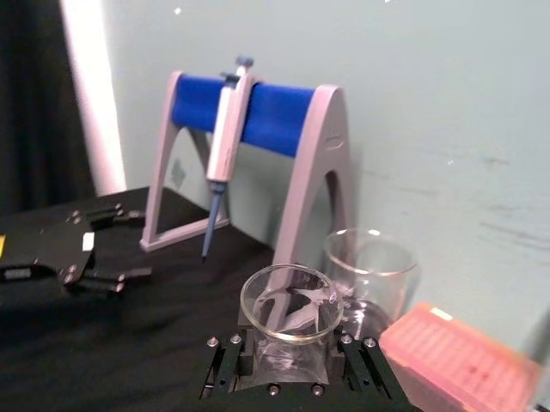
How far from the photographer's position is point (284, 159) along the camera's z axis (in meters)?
0.511

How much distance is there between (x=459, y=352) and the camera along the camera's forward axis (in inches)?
12.32

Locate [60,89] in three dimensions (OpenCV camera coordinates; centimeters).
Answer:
(-54.8, -30.1, 86.6)

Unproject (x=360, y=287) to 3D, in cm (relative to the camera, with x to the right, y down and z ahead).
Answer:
(8.4, 7.9, 32.5)

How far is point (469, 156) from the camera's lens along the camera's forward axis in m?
0.318

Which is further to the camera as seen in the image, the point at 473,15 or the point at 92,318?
the point at 92,318

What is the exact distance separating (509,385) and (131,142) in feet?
3.117

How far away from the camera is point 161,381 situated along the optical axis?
33.0cm

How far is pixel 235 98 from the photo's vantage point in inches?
14.39

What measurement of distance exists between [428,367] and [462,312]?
0.092m

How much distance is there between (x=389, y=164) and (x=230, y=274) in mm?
272

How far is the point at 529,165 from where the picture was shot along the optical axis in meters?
0.285

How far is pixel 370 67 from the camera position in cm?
36.9

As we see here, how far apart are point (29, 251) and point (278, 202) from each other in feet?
1.100

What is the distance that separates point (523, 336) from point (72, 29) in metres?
1.071

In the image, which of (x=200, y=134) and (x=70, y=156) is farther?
(x=70, y=156)

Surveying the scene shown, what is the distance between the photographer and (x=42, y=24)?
801 mm

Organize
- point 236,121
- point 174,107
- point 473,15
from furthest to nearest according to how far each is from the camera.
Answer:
point 174,107 → point 236,121 → point 473,15

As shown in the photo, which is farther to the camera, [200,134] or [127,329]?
[200,134]

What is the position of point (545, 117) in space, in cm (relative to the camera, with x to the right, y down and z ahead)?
(21.9, -7.2, 27.0)

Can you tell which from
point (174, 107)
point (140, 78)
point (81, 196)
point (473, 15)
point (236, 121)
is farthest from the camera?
point (81, 196)

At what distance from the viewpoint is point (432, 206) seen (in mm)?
356

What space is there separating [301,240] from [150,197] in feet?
0.977
